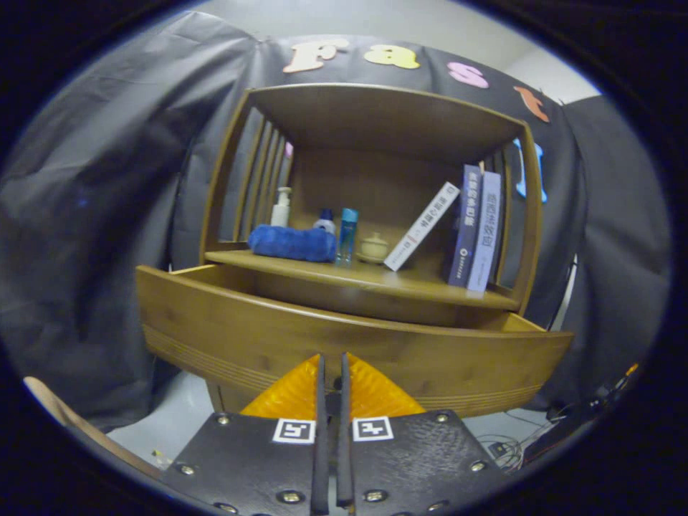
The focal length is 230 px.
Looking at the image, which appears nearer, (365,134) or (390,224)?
(365,134)

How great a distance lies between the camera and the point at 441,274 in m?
0.55

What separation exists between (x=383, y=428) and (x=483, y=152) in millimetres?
632

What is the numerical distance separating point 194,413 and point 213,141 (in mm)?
1090

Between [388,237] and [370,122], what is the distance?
0.35m

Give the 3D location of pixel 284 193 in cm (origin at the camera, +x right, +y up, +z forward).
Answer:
(-15.2, 19.3, 57.6)

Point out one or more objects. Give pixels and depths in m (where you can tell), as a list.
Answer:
- drawer (329, 337): 0.143 m
- countertop (372, 276)

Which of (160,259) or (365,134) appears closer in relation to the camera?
(365,134)

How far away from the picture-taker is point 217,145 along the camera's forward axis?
2.040 feet

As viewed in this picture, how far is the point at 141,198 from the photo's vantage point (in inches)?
19.15

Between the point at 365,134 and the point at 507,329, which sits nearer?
the point at 507,329

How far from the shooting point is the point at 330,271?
36.2 centimetres

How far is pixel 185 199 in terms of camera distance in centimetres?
61.8

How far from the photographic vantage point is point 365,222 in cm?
64.8

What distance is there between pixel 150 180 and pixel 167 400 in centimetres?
88.5

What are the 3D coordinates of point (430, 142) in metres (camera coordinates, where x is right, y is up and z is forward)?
(0.215, 0.328, 0.489)

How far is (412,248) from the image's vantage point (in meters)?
0.47

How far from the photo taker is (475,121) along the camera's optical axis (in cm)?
33.2
